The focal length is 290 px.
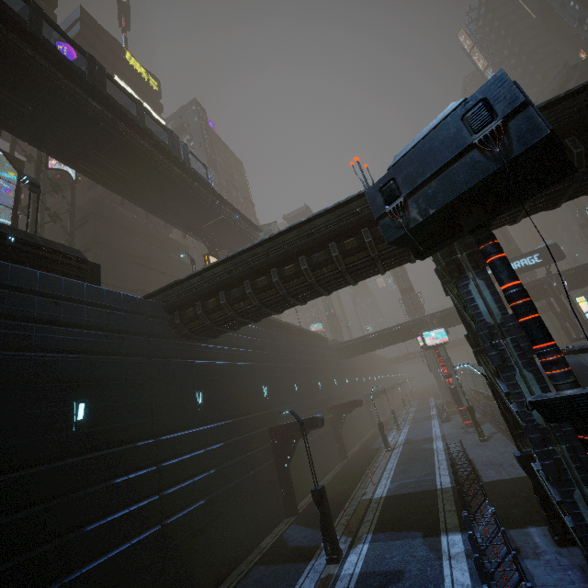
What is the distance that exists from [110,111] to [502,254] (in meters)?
21.4

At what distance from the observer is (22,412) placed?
827 centimetres

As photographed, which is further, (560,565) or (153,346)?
(153,346)

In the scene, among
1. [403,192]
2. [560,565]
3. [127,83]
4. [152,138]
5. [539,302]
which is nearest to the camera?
[403,192]

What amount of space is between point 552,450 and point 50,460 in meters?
14.1

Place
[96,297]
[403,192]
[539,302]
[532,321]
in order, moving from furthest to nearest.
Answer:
[539,302]
[96,297]
[403,192]
[532,321]

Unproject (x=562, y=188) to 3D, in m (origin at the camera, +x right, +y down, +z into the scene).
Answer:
(9.03, -3.53, 9.88)

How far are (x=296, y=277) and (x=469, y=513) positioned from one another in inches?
447

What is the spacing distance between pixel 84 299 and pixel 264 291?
6.71 m

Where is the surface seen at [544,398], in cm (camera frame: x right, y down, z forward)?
(327, 136, 384)

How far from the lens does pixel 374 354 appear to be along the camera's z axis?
7700 centimetres

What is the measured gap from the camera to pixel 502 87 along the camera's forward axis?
406 cm

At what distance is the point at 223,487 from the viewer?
13773 millimetres

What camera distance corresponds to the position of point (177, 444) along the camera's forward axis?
12.2 metres

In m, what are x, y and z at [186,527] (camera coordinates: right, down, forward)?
(-4.10, 8.95, 11.26)

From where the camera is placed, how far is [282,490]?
17.4 meters

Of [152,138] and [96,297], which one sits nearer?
[96,297]

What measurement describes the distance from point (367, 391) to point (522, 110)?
50595mm

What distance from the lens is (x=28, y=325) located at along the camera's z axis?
29.4 ft

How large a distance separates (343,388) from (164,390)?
29.1 m

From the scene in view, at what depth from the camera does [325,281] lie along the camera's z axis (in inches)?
495

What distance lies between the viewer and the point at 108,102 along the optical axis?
16.8m

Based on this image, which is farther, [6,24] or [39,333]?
[6,24]
